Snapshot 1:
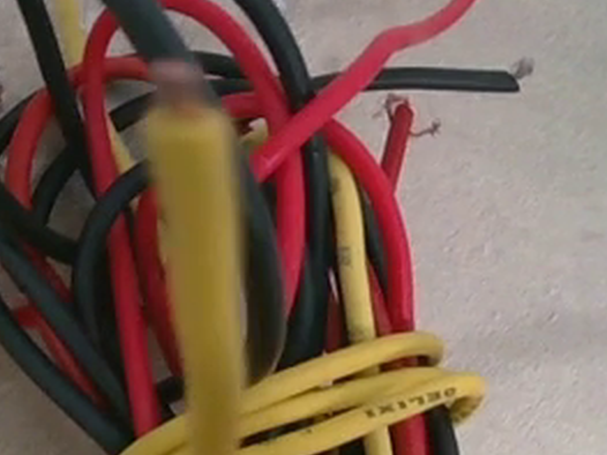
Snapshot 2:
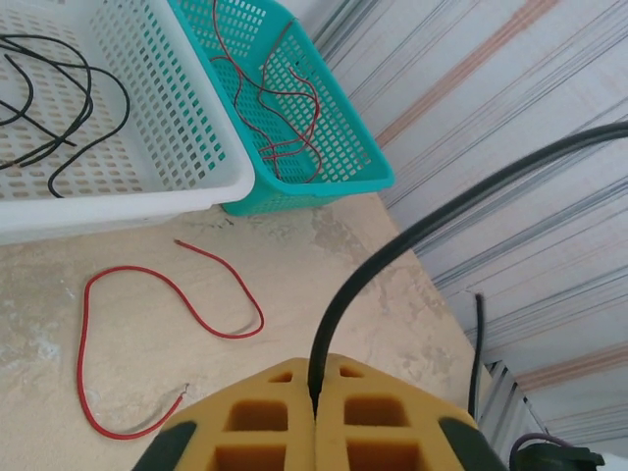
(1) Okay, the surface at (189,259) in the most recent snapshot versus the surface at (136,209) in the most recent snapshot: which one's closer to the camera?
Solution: surface at (136,209) in the most recent snapshot
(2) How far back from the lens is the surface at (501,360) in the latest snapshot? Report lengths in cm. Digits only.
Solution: 70.0
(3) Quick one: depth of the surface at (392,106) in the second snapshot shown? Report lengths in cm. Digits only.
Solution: 74.8
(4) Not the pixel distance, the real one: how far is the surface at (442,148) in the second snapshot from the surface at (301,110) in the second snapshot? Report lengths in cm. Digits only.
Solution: 28.0
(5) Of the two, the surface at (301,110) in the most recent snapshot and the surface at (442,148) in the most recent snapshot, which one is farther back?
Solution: surface at (442,148) in the most recent snapshot
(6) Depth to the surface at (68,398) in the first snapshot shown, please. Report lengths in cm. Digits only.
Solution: 10.9
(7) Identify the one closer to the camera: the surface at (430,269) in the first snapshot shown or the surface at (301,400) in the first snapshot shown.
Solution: surface at (301,400) in the first snapshot shown
